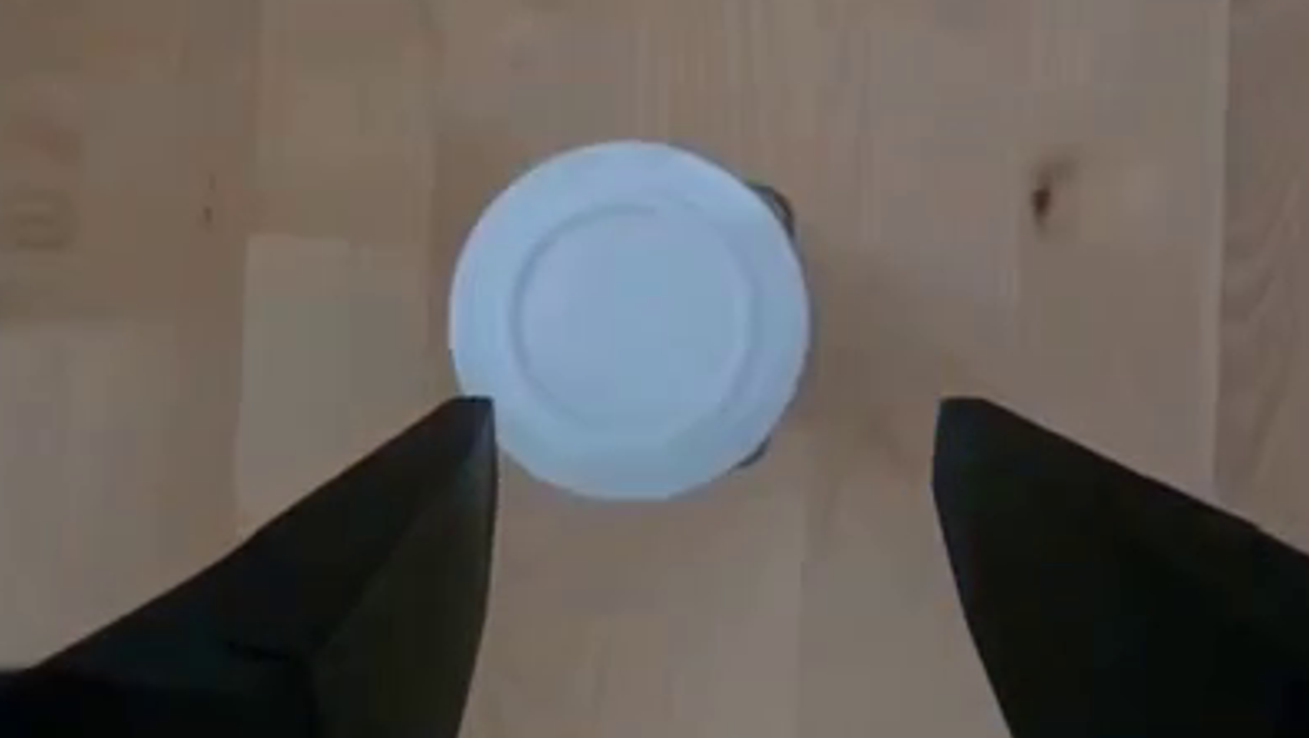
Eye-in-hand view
Q: How wide must the gripper open to fit around the white-lidded jar at (632, 317)?
A: 4.4 cm
Q: what is distance of the white-lidded jar at (632, 317) to the camera
A: 13.0 cm
